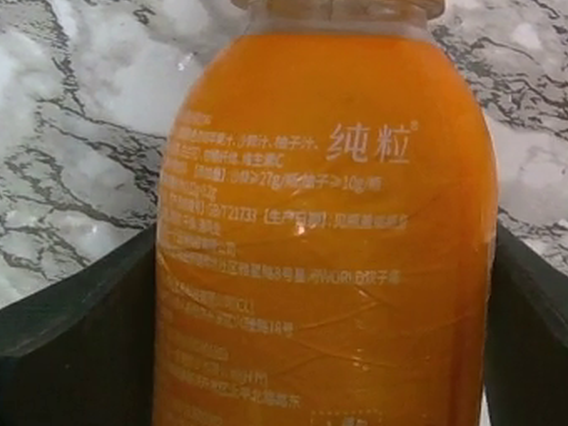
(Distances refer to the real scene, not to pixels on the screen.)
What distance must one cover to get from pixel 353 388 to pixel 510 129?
0.087 metres

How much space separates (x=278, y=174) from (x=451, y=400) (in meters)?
0.046

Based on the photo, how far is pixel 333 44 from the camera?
0.339 ft

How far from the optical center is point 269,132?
0.098 meters

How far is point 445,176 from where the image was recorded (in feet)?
0.330

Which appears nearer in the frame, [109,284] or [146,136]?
[109,284]

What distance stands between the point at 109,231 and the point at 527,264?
9.4 cm

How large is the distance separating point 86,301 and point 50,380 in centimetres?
1.6

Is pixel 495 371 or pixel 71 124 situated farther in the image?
pixel 71 124

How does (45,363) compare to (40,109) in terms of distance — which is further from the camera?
(40,109)

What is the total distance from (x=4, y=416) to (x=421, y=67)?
0.076 m

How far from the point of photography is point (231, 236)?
0.325 feet

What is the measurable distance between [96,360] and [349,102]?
2.08 inches

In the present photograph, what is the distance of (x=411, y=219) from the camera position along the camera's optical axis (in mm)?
98

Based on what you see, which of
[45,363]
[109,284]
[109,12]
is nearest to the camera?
[45,363]

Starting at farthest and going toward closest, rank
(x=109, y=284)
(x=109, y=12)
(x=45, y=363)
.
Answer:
(x=109, y=12)
(x=109, y=284)
(x=45, y=363)

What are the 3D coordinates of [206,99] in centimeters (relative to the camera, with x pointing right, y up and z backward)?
(-1.2, 1.9, -10.8)

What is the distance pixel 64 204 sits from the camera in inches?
6.08

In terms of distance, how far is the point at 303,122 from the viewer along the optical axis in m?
0.098

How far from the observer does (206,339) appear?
0.337ft

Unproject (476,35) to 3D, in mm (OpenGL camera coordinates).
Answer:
(46, 42, -148)

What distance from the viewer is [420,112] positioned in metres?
0.101

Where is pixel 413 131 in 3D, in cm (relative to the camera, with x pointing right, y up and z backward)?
(2.0, 1.3, -9.9)
